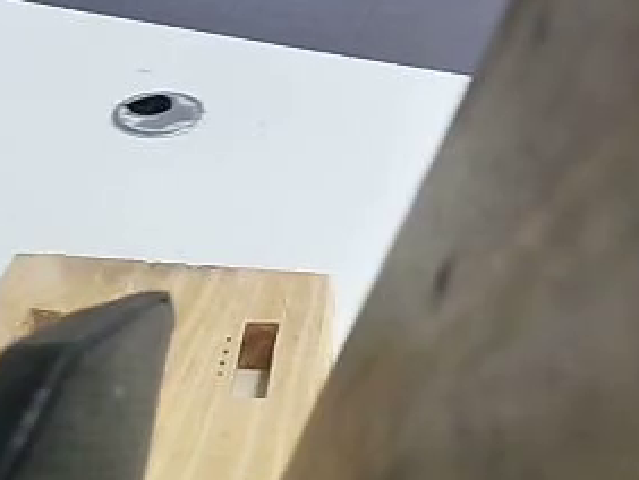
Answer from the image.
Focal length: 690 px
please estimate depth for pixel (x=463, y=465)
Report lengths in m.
0.067

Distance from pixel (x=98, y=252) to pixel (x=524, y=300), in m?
0.250

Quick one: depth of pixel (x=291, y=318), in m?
0.227

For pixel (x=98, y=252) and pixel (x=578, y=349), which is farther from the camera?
pixel (x=98, y=252)

